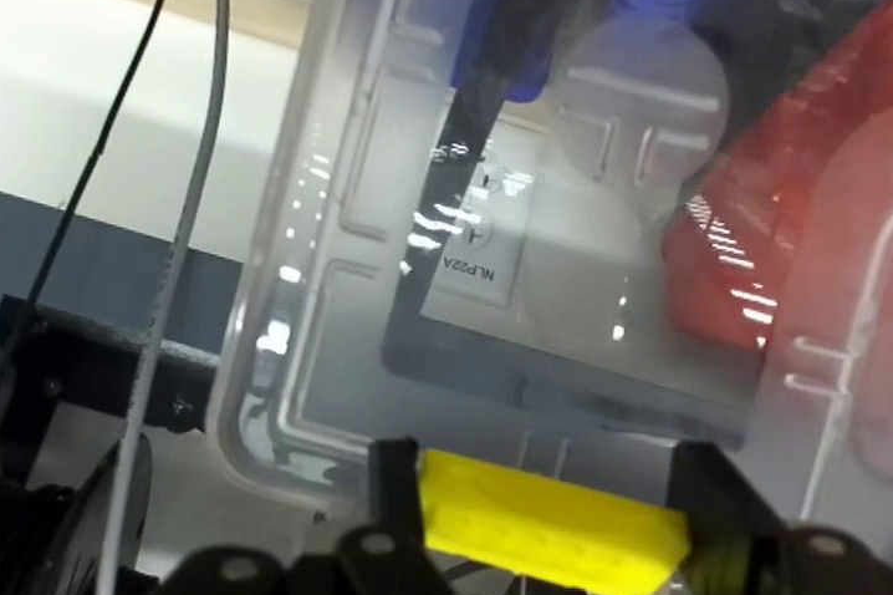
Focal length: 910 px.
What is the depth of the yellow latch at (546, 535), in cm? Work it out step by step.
True size ~ 1.8 cm
Edges: (535, 579), (561, 481)
Size in the image = sqrt((561 - 535)**2 + (579 - 481)**2) = 101 px
Distance from the camera = focal length * true size / size in the image = 910 * 1.8 / 101 = 16.2 cm
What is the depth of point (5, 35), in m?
0.536
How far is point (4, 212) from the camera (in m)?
0.339
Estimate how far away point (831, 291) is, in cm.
18.0
